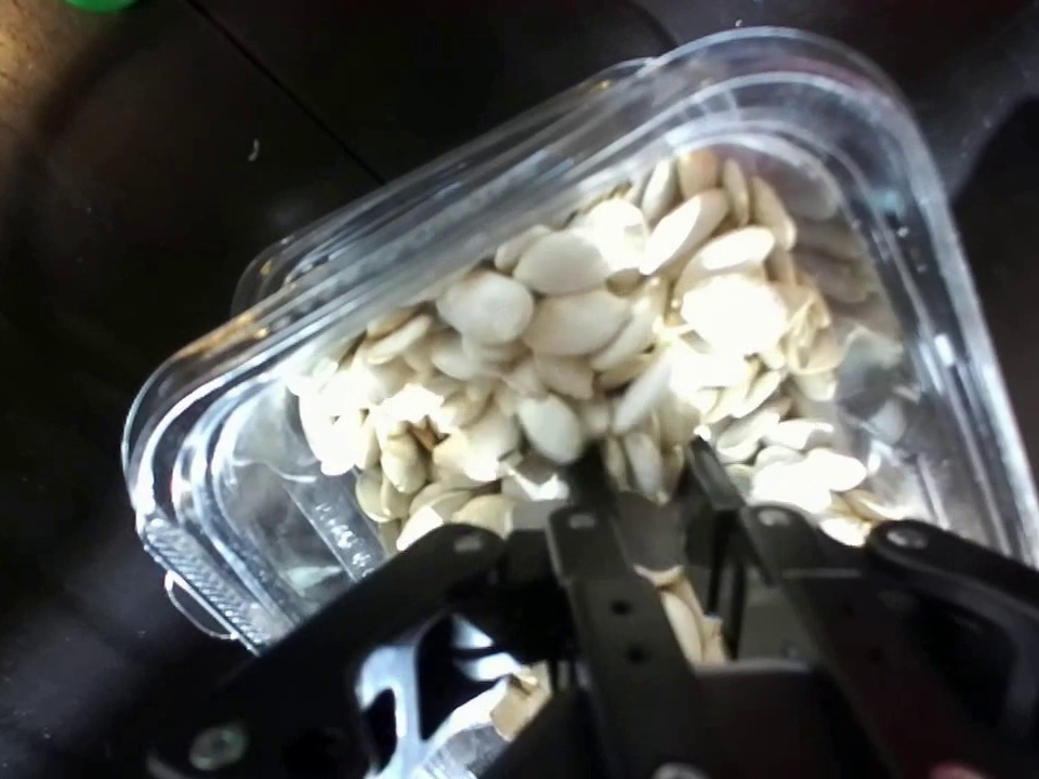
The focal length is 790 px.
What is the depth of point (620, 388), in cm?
14.6
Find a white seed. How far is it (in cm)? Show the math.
Location: (580, 320)
Edge pixels: (524, 333), (629, 315)
Size in pixels = sqrt((629 - 524)^2 + (333 - 315)^2) = 107 px
Physical size: about 1.9 cm
Distance = focal length * physical size / size in pixels = 790 * 1.9 / 107 = 14.0 cm
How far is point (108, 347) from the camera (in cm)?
19.4
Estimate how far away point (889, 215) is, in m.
0.118
